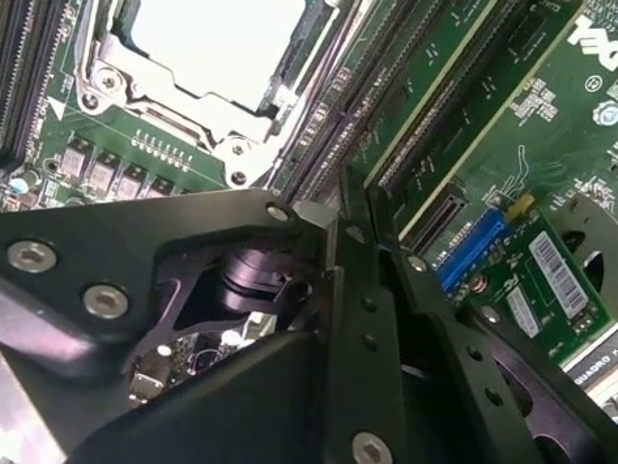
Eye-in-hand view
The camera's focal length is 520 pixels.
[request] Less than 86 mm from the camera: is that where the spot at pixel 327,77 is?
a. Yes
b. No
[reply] b.
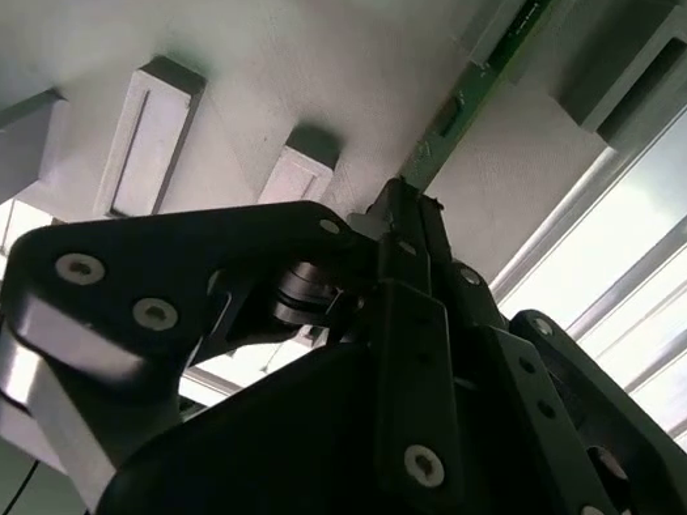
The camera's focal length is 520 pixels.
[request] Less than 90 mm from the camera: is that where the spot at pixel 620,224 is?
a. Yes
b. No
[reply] b.
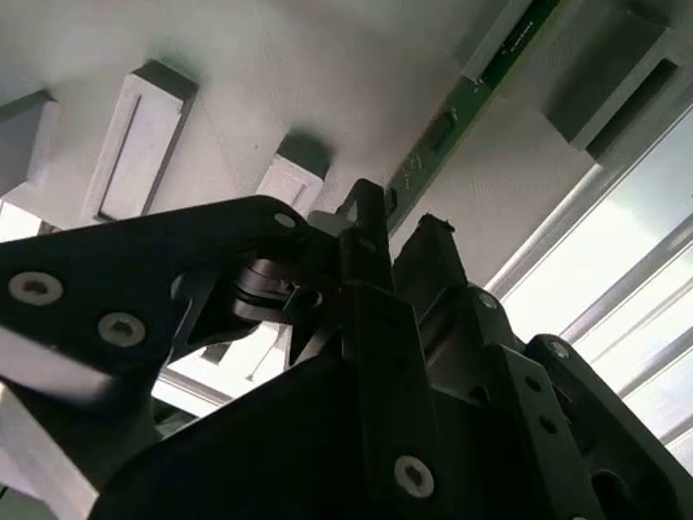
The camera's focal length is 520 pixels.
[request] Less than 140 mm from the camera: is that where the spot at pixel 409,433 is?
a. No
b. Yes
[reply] b.
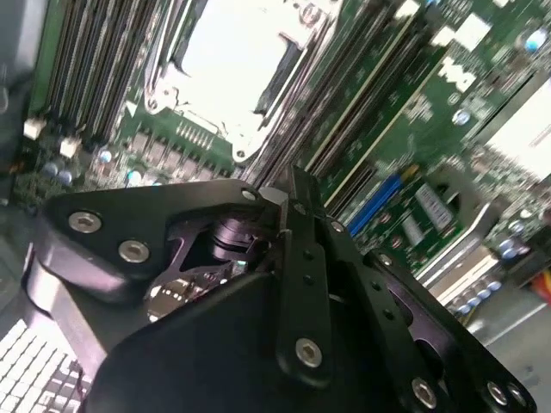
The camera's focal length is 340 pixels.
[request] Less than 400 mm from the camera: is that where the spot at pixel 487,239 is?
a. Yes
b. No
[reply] a.
